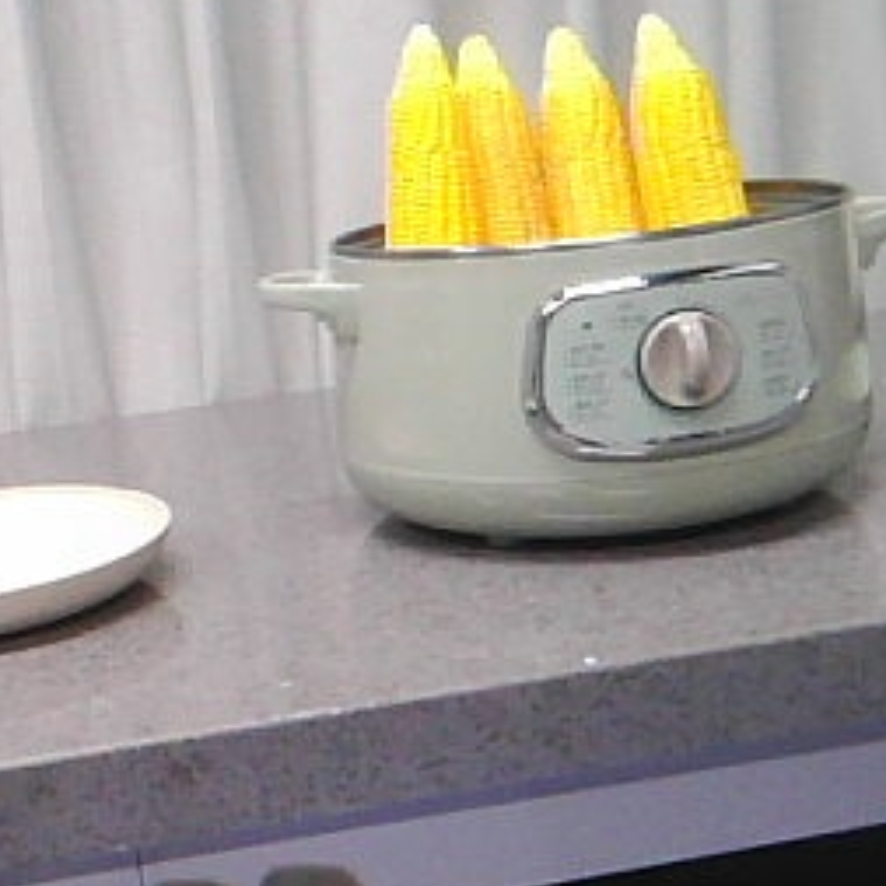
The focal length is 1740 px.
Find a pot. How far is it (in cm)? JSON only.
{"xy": [635, 383], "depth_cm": 70.0}
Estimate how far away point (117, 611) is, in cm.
74.9
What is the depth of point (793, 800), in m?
0.654
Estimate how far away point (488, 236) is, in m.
0.857
